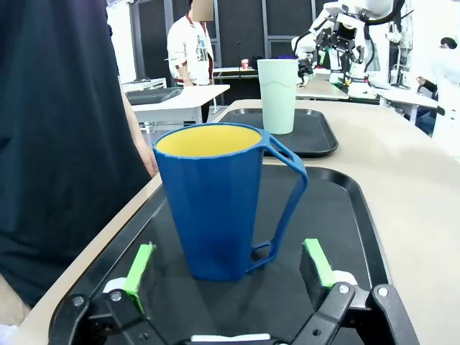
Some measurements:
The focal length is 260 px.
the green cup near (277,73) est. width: 7.2 centimetres.
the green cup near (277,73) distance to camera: 48.7 centimetres.
